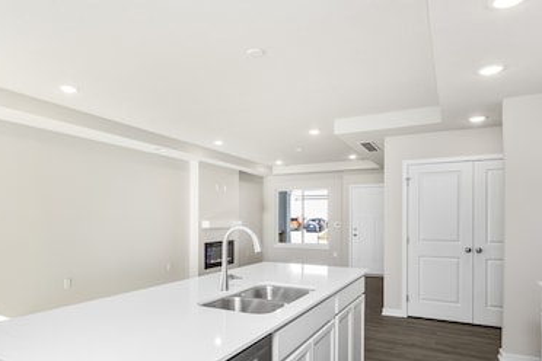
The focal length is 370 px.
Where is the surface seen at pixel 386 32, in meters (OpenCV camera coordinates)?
(0.78, -0.97, 2.66)

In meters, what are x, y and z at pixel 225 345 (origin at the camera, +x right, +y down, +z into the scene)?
(-0.16, 0.58, 1.21)

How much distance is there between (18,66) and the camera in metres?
3.17

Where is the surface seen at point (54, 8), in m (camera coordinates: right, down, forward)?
(-1.30, -1.01, 2.34)

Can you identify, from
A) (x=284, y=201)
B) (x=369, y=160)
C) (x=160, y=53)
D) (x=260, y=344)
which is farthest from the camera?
(x=284, y=201)

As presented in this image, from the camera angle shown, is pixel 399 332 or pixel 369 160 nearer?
pixel 399 332

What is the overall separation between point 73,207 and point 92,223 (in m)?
0.36

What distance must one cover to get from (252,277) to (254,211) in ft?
21.3

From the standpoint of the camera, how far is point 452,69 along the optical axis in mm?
2873

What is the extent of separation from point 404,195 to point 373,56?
2390 millimetres

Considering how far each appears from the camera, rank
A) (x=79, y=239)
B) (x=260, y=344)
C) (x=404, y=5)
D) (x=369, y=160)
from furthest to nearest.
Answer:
(x=369, y=160)
(x=79, y=239)
(x=404, y=5)
(x=260, y=344)

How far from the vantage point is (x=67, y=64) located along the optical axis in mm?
3162

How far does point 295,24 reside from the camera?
253cm

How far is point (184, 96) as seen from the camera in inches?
156

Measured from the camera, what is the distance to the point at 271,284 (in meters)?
2.39

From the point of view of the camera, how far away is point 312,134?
5.79 m

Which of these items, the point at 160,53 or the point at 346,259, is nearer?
the point at 160,53

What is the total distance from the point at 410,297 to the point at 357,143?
7.42 feet

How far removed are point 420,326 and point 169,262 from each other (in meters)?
4.23

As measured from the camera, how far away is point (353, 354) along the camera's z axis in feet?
8.76

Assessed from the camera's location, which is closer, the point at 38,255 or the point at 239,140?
the point at 38,255

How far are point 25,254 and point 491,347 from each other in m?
5.34

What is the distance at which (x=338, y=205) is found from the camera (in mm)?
8627
